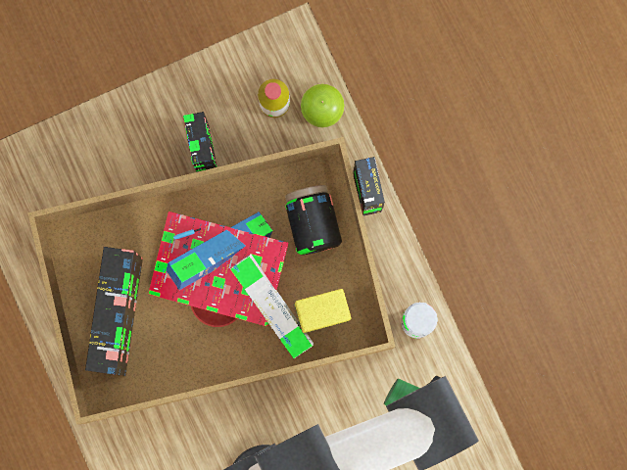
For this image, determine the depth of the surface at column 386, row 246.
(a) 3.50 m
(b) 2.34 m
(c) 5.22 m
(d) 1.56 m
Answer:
(a)
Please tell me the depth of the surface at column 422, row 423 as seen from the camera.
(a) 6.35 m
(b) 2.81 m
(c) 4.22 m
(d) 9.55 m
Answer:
(b)
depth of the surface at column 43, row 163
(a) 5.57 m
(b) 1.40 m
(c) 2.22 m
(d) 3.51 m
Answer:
(d)
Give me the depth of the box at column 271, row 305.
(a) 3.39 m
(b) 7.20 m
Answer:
(a)
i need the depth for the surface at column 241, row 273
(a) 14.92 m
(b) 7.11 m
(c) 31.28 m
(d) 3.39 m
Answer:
(d)
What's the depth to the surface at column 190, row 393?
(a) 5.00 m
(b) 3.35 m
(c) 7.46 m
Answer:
(b)
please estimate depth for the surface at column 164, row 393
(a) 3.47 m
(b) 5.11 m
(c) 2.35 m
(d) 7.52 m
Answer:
(a)
